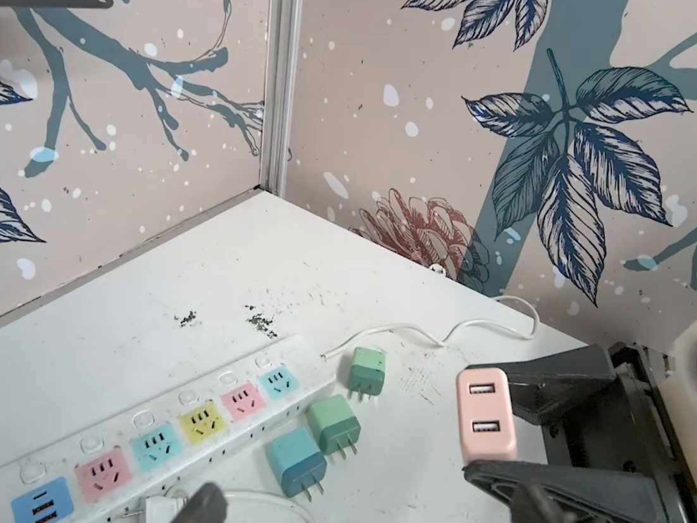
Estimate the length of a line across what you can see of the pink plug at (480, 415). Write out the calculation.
Physical size ≈ 2.5 cm
Edges: (458, 418), (512, 413)
Apparent size = √((512 − 458)² + (418 − 413)²) = 54 px
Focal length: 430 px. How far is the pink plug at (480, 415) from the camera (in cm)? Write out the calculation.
Depth = focal length × physical size ÷ apparent size = 430 × 2.5 ÷ 54 = 19.9 cm
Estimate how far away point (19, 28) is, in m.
0.438
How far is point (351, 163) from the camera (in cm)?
79.9
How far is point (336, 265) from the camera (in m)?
0.698
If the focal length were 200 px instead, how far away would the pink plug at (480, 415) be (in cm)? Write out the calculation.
Depth = focal length × physical size ÷ apparent size = 200 × 2.5 ÷ 54 = 9.3 cm
